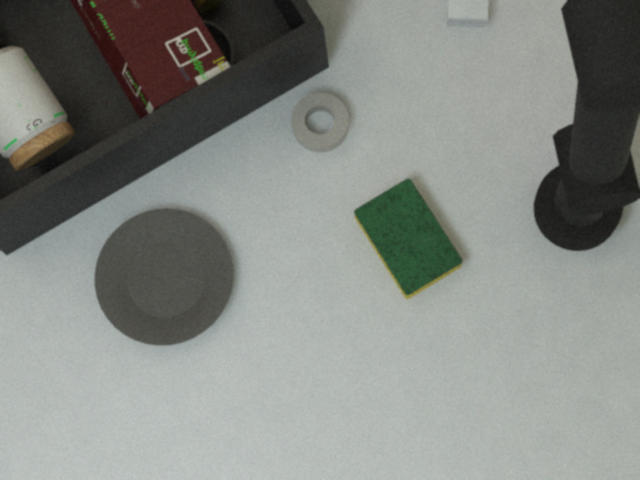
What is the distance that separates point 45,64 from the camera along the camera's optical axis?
5.363 feet

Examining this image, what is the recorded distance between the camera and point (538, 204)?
1539 mm

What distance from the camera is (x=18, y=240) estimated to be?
1569 mm

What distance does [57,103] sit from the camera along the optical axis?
4.975 feet

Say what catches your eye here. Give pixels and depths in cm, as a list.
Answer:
- block (467, 13): 160.2 cm
- plate (163, 277): 157.2 cm

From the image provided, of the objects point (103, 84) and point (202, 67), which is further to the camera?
point (103, 84)

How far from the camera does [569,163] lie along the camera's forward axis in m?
1.389

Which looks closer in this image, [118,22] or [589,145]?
[589,145]

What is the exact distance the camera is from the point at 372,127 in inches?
63.08

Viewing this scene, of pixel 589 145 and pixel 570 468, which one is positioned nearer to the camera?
pixel 589 145

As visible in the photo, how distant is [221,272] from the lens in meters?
1.561

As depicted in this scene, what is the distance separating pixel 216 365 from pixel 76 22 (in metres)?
0.413

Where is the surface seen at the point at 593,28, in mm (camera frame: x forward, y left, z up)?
(1058, -194, 150)

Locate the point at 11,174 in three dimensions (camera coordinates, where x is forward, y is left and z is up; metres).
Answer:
(1.608, 0.332, 0.070)

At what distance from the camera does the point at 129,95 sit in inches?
61.25

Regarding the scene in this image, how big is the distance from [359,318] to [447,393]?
119mm

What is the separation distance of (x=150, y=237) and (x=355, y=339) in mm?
242

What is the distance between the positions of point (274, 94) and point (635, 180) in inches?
16.41
